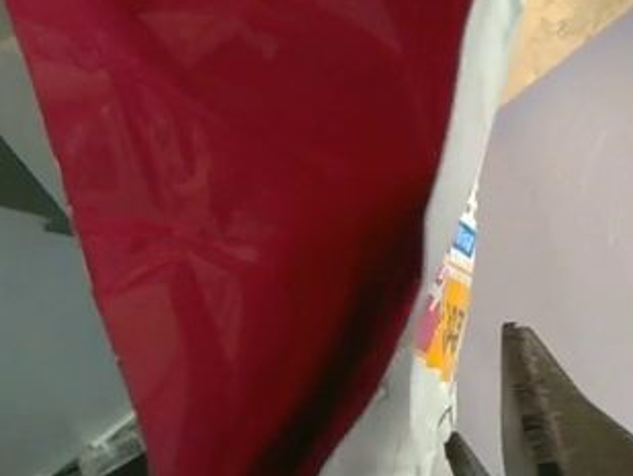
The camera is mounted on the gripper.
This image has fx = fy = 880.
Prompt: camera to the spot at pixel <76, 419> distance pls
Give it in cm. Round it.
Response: around 92 centimeters

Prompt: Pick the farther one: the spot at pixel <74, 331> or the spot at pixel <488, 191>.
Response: the spot at pixel <488, 191>

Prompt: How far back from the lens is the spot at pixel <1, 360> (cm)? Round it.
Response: around 70 centimeters

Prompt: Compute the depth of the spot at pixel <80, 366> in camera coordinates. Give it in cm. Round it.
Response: around 81 centimeters

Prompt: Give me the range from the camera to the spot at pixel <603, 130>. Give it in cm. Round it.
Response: around 85 centimeters

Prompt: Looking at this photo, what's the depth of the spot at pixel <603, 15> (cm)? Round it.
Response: around 80 centimeters

